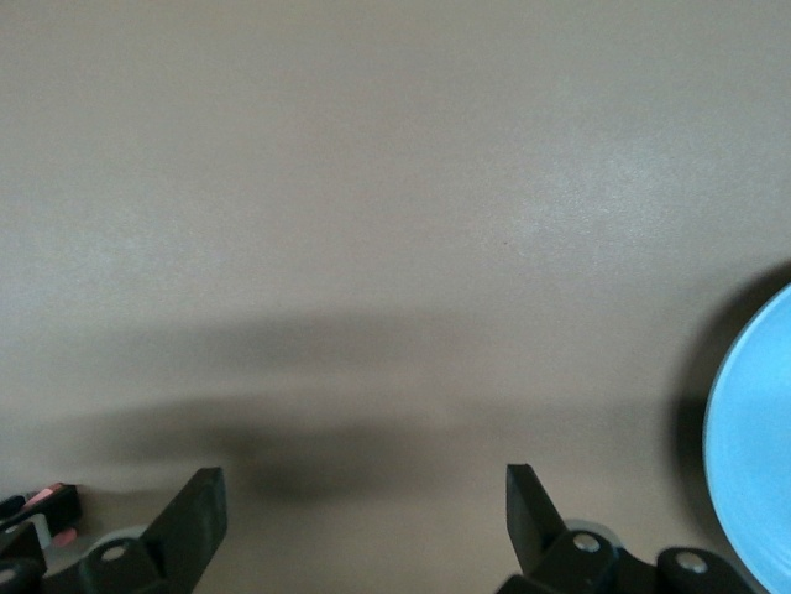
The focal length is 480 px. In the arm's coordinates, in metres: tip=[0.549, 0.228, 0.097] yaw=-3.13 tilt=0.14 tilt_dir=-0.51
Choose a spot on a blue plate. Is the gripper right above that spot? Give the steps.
Blue plate: at (748, 415)
Going straight down, the gripper lands at: (400, 399)
Error right in the picture ≈ 0.177 m
Error up in the picture ≈ -0.005 m
Picture right, in the arm's axes = (cos(yaw), sin(yaw)) = (cos(-3.13), sin(-3.13)) = (-1.000, -0.012)
Picture up, in the arm's axes = (-sin(yaw), cos(yaw)) = (0.012, -1.000)
Move = error right × picture right + error up × picture up = 0.177 × (-1.000, -0.012) + (-0.005) × (0.012, -1.000) = (-0.177, 0.003) m
New position = tip + move = (0.549, 0.228) + (-0.177, 0.003) = (0.372, 0.231) m
Distance to move = √((-0.177)² + 0.003²) = 0.177 m
Lined up (within 0.02 m)? 0.177 ≥ 0.02, so no
